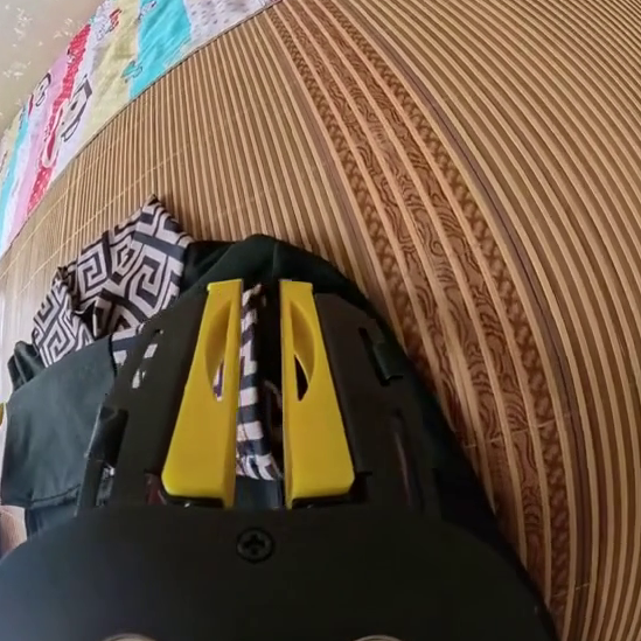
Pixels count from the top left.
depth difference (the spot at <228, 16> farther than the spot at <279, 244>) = 6.8 cm
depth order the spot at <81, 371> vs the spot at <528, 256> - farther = the spot at <81, 371>
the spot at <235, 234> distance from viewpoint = 16.8 cm
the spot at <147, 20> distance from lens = 28.8 cm
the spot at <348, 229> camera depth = 14.4 cm
